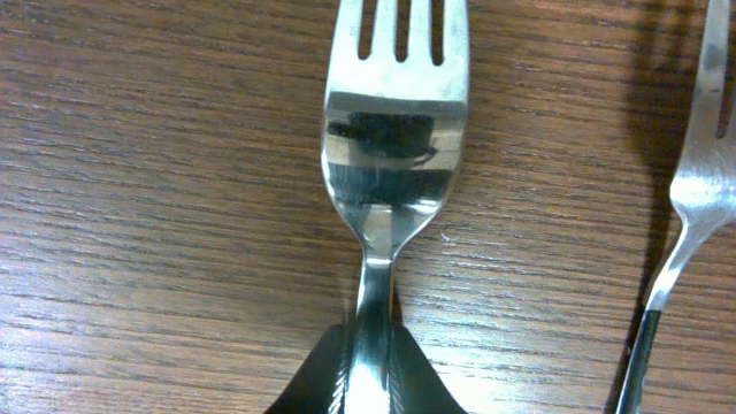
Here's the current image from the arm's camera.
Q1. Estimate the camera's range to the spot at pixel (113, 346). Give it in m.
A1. The spot at pixel (113, 346) sits about 0.098 metres away.

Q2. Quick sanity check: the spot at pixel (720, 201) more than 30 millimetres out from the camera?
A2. yes

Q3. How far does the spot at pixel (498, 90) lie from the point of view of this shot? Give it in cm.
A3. The camera is 8.3 centimetres from the spot at pixel (498, 90).

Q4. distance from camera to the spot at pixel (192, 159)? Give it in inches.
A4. 3.4 inches, roughly.

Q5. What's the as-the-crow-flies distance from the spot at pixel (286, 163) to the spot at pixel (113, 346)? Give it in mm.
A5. Around 68 millimetres.

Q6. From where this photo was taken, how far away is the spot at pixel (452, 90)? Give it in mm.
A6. Roughly 78 millimetres from the viewpoint.

